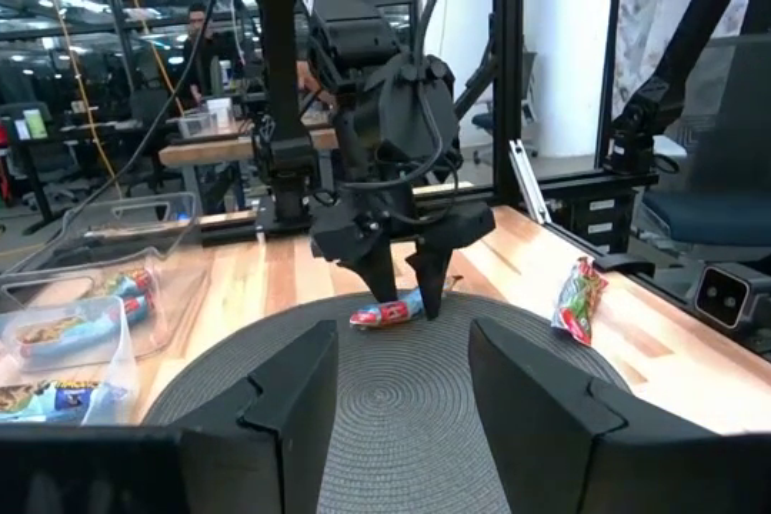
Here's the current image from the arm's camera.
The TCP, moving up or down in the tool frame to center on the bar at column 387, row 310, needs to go 142 millimetres down.
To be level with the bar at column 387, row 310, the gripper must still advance 310 millimetres.
